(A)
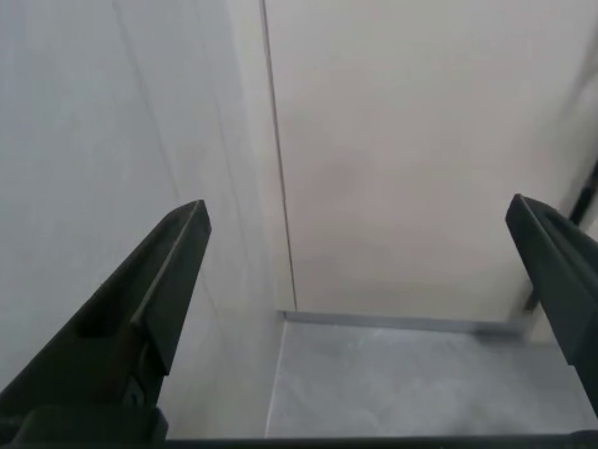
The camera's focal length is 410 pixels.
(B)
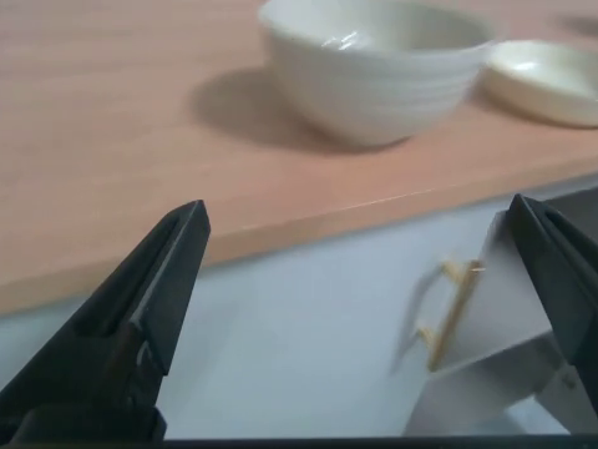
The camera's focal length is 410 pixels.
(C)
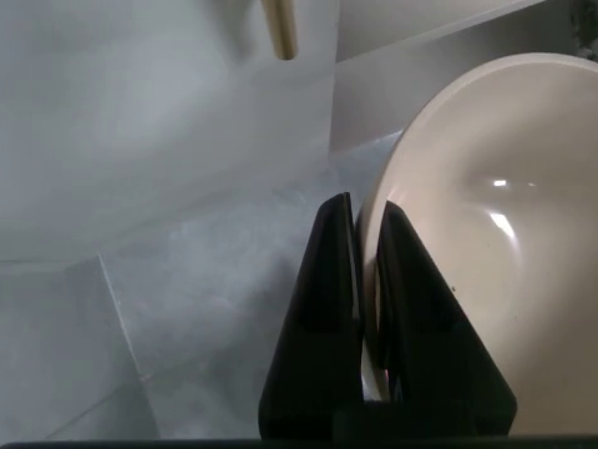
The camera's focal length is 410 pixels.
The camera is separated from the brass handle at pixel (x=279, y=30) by 17 cm.
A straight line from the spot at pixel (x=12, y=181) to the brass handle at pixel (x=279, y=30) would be 21 cm long.
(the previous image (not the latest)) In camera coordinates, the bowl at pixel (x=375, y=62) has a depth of 18 cm.
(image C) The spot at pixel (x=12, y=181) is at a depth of 27 cm.
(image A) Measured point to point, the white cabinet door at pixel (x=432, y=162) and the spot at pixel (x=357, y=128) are 11 cm apart.
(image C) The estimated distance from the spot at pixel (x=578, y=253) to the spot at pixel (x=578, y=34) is 52 cm.
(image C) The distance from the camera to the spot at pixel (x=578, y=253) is 15 cm.
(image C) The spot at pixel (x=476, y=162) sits 15 cm from the camera.
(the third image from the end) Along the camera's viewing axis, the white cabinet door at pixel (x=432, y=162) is 50 cm out.
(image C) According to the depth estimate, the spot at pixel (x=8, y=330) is 51 cm from the camera.
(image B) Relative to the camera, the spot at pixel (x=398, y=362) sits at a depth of 40 cm.
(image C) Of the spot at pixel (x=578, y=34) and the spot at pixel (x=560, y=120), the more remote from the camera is the spot at pixel (x=578, y=34).
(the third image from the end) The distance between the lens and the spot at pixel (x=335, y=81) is 44 cm.
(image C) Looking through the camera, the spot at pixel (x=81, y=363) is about 62 cm away.
